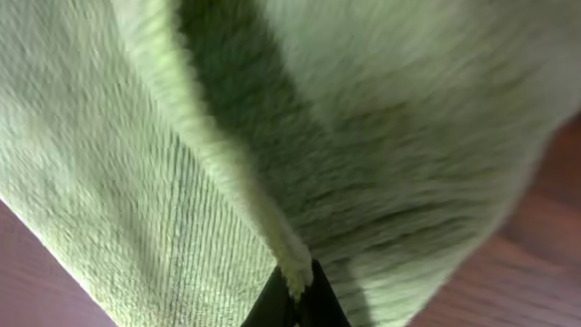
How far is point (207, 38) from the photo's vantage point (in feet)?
0.33

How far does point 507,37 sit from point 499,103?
0.02 m

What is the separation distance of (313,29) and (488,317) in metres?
0.12

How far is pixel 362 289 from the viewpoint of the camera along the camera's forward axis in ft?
0.39

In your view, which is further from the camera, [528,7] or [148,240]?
[148,240]

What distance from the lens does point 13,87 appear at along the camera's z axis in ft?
0.36

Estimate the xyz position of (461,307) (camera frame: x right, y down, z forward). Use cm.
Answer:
(6.7, 5.6, 12.4)

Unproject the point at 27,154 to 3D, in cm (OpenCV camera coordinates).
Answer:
(-9.4, -0.3, 11.7)

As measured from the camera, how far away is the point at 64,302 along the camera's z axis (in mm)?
145

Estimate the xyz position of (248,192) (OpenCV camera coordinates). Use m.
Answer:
(-0.015, 0.010, 0.114)

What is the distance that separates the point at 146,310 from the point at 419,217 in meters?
0.12

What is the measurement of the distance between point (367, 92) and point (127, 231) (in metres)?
0.10

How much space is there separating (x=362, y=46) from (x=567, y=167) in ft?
0.26

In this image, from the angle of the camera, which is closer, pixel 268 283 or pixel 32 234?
pixel 268 283

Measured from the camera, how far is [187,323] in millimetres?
136

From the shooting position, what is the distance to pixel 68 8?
102mm

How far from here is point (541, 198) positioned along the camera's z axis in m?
0.11

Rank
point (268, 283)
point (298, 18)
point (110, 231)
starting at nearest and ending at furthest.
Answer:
point (268, 283), point (298, 18), point (110, 231)

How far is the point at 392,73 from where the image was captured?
0.10 m

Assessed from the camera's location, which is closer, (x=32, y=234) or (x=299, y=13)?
(x=299, y=13)

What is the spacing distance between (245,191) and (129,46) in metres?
0.06

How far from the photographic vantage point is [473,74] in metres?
0.10

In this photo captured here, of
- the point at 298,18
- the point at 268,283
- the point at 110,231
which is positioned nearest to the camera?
the point at 268,283
